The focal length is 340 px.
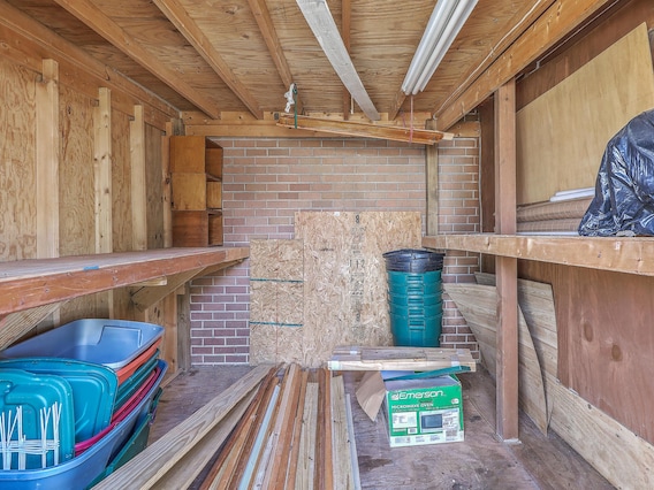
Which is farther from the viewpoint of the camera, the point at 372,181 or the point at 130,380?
the point at 372,181

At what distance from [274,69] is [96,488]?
2.52 meters

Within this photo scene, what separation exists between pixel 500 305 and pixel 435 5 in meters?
1.68

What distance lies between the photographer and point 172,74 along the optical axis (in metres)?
2.45

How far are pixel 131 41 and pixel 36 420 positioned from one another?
1.97 meters

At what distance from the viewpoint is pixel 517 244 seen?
1560 millimetres

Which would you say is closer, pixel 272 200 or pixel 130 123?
pixel 130 123

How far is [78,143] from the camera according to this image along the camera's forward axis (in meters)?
2.23

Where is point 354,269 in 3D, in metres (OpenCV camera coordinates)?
(0.26, 0.24, 3.25)

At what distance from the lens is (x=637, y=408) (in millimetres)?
1602

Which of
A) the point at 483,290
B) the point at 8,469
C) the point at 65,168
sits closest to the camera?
the point at 8,469

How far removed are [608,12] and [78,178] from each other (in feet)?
10.5

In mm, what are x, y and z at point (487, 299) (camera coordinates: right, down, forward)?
(1278, 435, 2671)

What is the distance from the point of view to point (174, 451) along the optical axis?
1719mm

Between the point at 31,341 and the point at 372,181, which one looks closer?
the point at 31,341

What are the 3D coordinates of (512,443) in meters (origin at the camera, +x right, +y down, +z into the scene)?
(1.16, 1.23, 2.08)

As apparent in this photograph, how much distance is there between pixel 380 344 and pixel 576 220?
1.91m

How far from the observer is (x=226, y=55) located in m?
2.26

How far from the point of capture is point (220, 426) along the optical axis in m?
2.17

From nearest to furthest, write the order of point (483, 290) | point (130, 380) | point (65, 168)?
1. point (130, 380)
2. point (65, 168)
3. point (483, 290)

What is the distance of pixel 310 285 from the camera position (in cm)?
329

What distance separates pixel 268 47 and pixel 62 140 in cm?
134

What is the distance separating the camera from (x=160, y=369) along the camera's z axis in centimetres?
212
